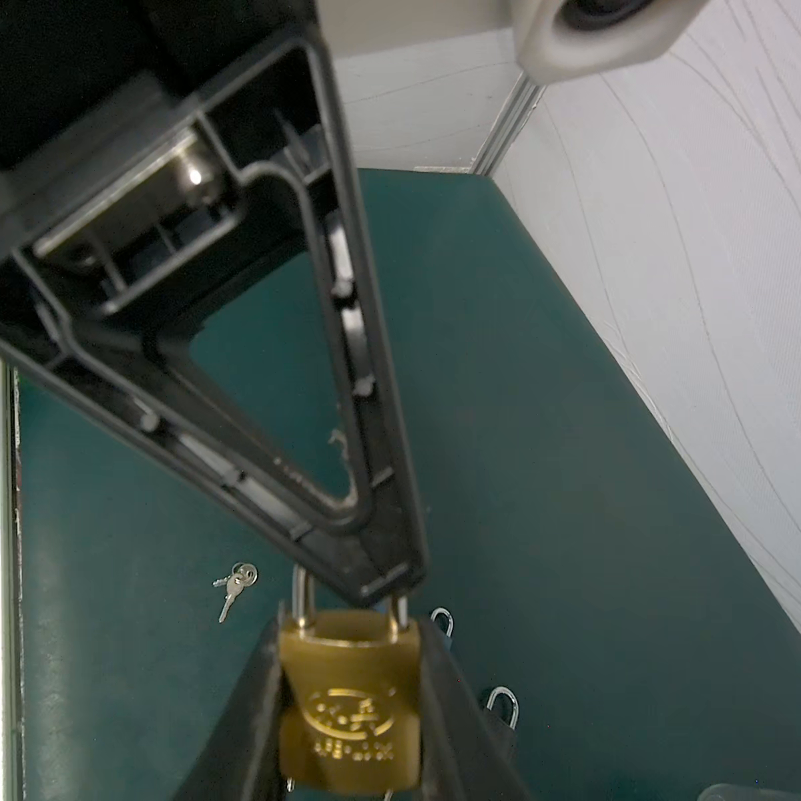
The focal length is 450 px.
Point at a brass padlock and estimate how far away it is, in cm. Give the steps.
Position in the image: (346, 652)
Edge pixels: (288, 680), (419, 680)
Size in pixels = 419 - 288 = 131 px
True size ≈ 2.2 cm
Depth = focal length * true size / size in pixels = 450 * 2.2 / 131 = 7.6 cm
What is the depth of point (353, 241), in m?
0.064
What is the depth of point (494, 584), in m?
0.417
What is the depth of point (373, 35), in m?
0.089
